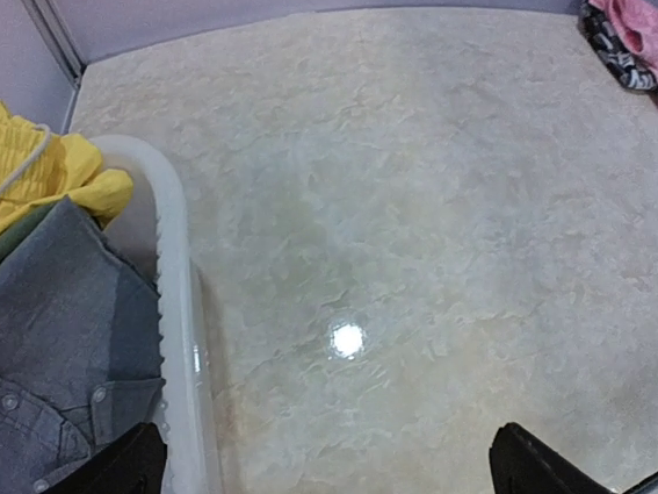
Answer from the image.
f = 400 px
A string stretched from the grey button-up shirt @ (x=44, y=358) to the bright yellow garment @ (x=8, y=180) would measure 4.9in.
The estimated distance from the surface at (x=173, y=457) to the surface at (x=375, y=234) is 10.7in.
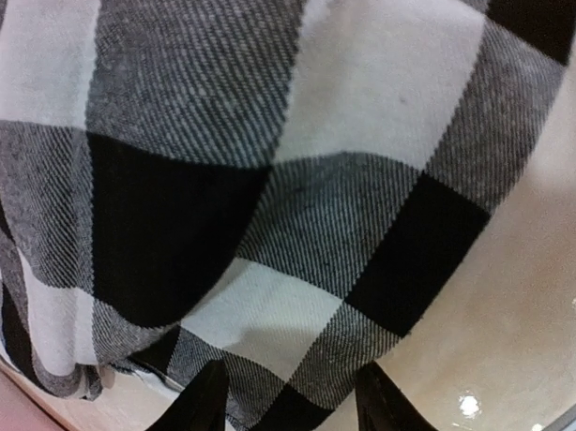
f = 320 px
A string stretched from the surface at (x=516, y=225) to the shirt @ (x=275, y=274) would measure 2.6in.
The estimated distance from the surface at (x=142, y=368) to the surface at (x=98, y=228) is 3.1in.
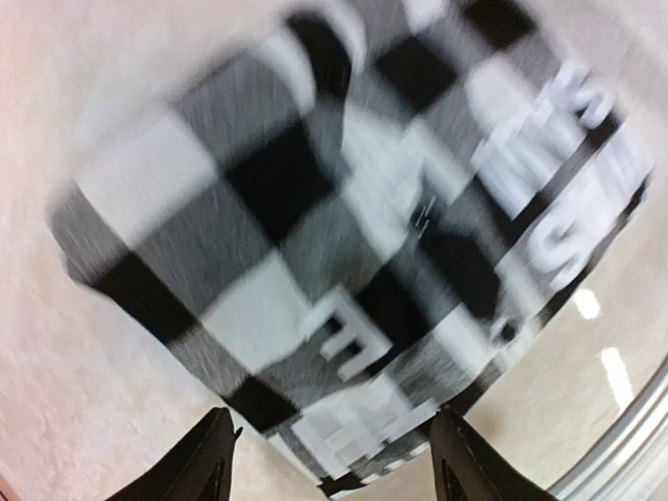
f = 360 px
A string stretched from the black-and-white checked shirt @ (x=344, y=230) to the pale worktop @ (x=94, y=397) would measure 7.7in.
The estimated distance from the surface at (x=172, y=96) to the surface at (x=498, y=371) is 9.4in.
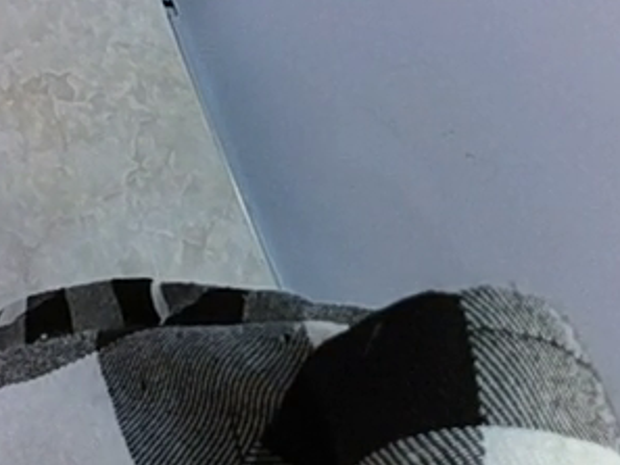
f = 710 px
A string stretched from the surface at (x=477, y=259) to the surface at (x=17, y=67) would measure 18.7in.
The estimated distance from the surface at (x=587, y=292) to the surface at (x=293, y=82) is 15.1in.
